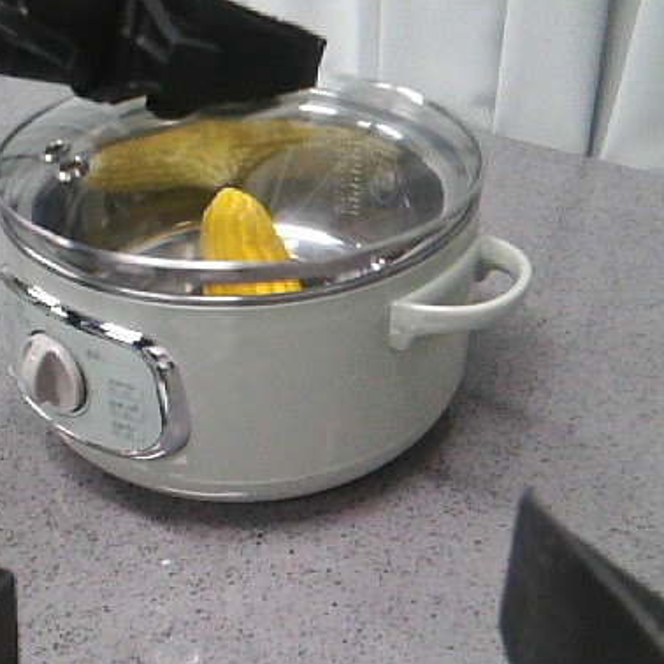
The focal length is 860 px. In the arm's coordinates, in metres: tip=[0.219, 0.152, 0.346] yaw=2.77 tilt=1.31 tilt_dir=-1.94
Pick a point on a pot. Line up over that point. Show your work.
Pot: pixel (197, 394)
Spot straight below the gripper: below the image
Error right in the image ≈ -0.026 m
Error up in the image ≈ 0.212 m
Image right, in the arm's axes = (cos(yaw), sin(yaw)) = (cos(2.77), sin(2.77)) = (-0.932, 0.363)
Image up, in the arm's axes = (-sin(yaw), cos(yaw)) = (-0.363, -0.932)
Move = error right × image right + error up × image up = -0.026 × (-0.932, 0.363) + 0.212 × (-0.363, -0.932) = (-0.053, -0.207) m
Target = tip + move = (0.219, 0.152) + (-0.053, -0.207) = (0.166, -0.055) m
Length of the move = √((-0.053)² + (-0.207)²) = 0.214 m
Lined up before the move (within 0.02 m)? 0.214 ≥ 0.02, so no
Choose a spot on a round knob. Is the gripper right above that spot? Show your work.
Round knob: pixel (53, 380)
Spot straight below the gripper: below the image
Error right in the image ≈ -0.092 m
Error up in the image ≈ 0.234 m
Image right, in the arm's axes = (cos(yaw), sin(yaw)) = (cos(2.77), sin(2.77)) = (-0.932, 0.363)
Image up, in the arm's axes = (-sin(yaw), cos(yaw)) = (-0.363, -0.932)
Move = error right × image right + error up × image up = -0.092 × (-0.932, 0.363) + 0.234 × (-0.363, -0.932) = (0.001, -0.251) m
Target = tip + move = (0.219, 0.152) + (0.001, -0.251) = (0.220, -0.099) m
Length of the move = √(0.001² + (-0.251)²) = 0.251 m
Lined up (within 0.02 m)? 0.251 ≥ 0.02, so no
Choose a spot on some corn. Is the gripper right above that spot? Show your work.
Corn: pixel (236, 234)
Spot straight below the gripper: below the image
Error right in the image ≈ -0.009 m
Error up in the image ≈ 0.336 m
Image right, in the arm's axes = (cos(yaw), sin(yaw)) = (cos(2.77), sin(2.77)) = (-0.932, 0.363)
Image up, in the arm's axes = (-sin(yaw), cos(yaw)) = (-0.363, -0.932)
Move = error right × image right + error up × image up = -0.009 × (-0.932, 0.363) + 0.336 × (-0.363, -0.932) = (-0.114, -0.316) m
Target = tip + move = (0.219, 0.152) + (-0.114, -0.316) = (0.105, -0.164) m
Length of the move = √((-0.114)² + (-0.316)²) = 0.336 m
Lined up (within 0.02 m)? 0.336 ≥ 0.02, so no
